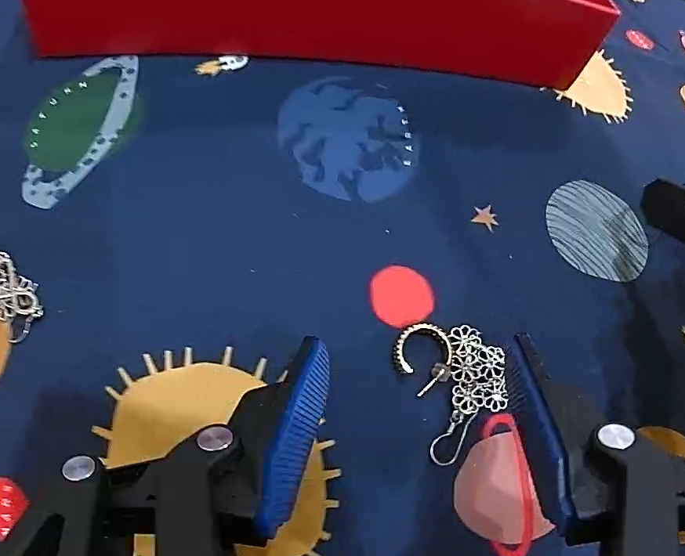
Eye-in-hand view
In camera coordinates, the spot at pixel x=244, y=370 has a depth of 12.8 centimetres.
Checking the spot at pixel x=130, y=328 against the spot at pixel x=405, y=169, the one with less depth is the spot at pixel x=130, y=328.
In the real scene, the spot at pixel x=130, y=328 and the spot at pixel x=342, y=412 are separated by 6.3 centimetres, point to point.
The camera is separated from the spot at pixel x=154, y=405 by 12.0 centimetres.
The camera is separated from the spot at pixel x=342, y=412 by 12.7 centimetres.
